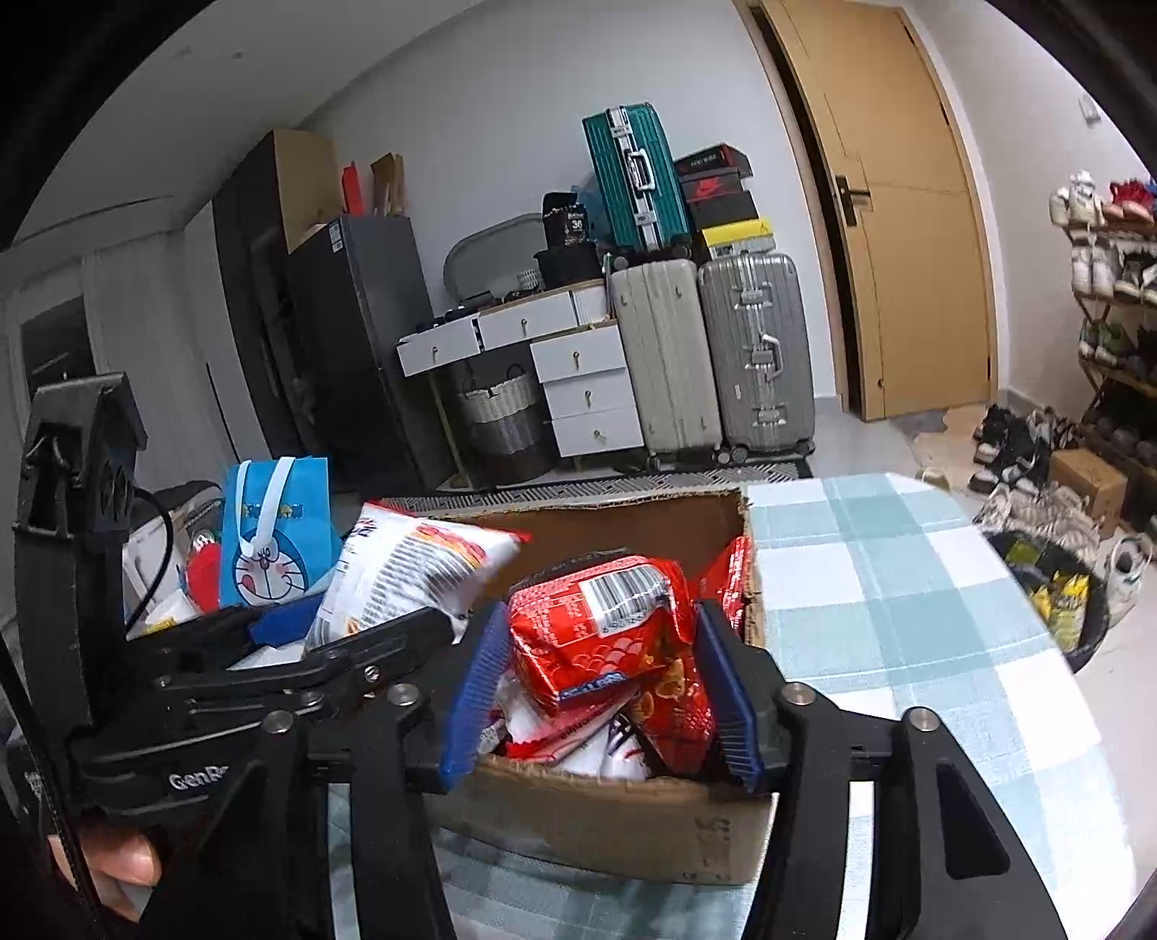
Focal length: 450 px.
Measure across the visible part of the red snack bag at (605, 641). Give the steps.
True size ≈ 4.2 cm
Edge pixels: (584, 569), (619, 687)
Size in pixels = √((619 − 584)² + (687 − 569)²) = 123 px
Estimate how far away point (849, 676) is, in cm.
23.3
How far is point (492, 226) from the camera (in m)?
2.300
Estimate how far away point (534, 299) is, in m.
2.011
